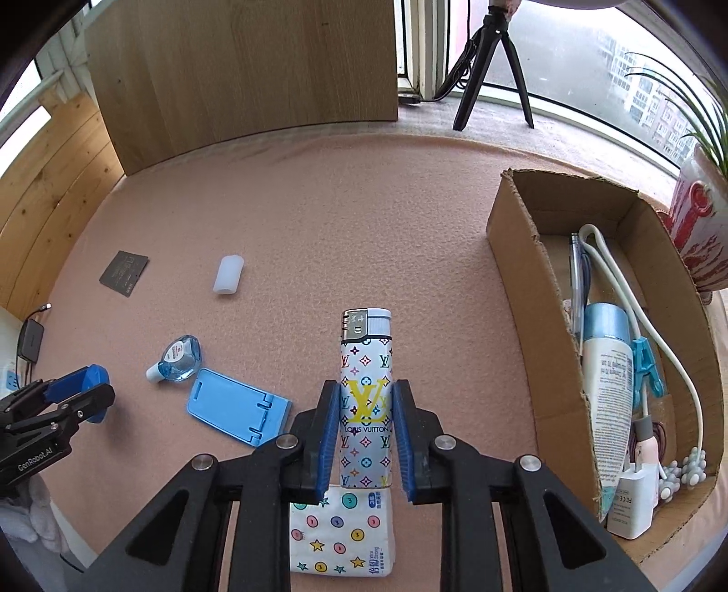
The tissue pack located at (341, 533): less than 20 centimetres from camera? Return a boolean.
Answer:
true
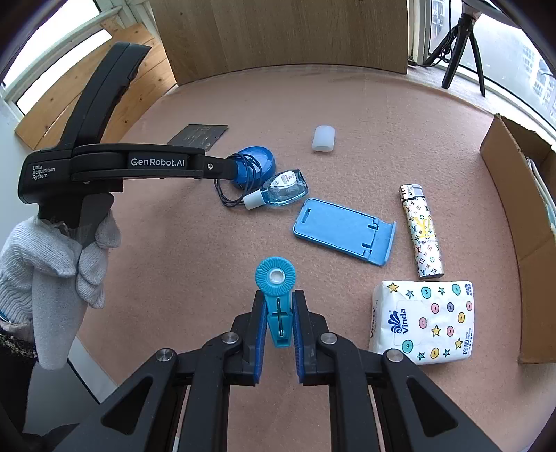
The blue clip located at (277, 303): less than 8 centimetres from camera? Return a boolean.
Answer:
false
